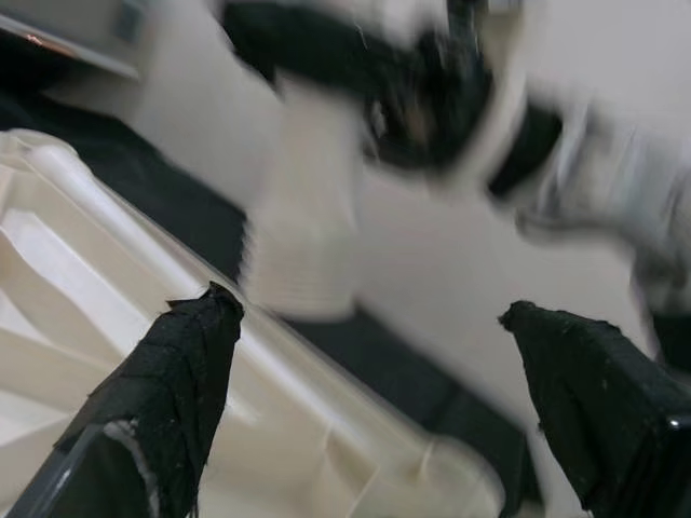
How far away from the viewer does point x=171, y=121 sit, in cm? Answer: Looks like 83.0 centimetres.
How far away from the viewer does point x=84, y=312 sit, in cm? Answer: Looks like 25.0 centimetres.
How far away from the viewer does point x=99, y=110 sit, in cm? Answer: Looks like 86.5 centimetres.
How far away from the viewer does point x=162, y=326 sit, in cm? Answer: Looks like 7.9 centimetres.
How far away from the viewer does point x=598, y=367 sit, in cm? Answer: Looks like 7.4 centimetres.
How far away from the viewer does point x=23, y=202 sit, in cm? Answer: Looks like 32.8 centimetres.
